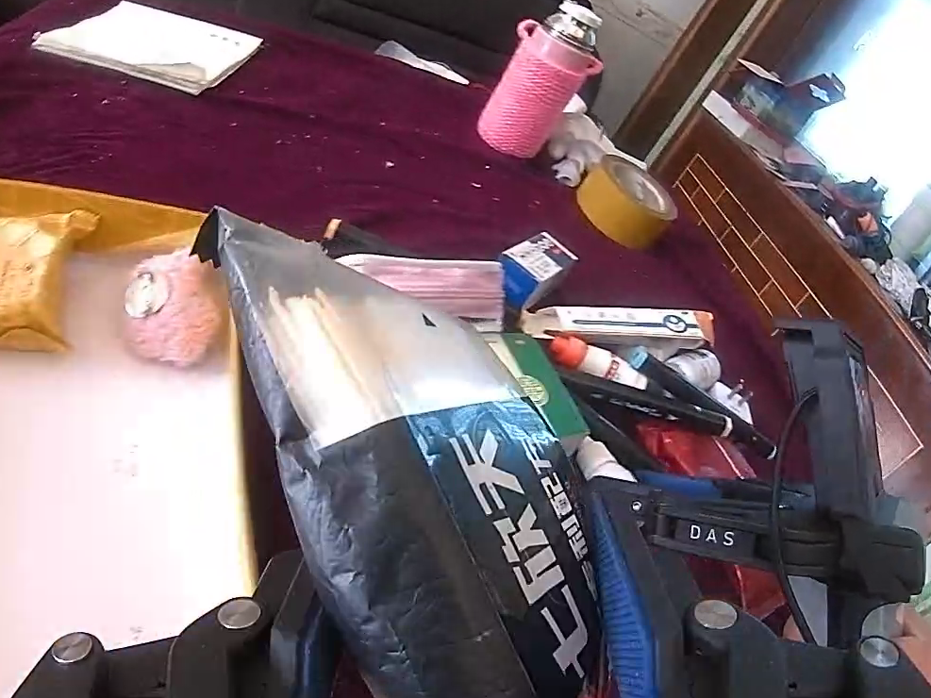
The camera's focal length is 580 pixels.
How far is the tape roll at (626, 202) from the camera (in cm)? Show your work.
Physical size ≈ 10.5 cm
Opposite edges: (587, 169), (660, 235)
Size in the image = √((660 − 587)² + (235 − 169)²) = 98 px
Depth = focal length × physical size ÷ size in the image = 580 × 10.5 ÷ 98 = 62.1 cm
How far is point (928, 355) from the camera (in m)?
0.829
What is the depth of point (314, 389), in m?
0.078
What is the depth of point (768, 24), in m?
1.252
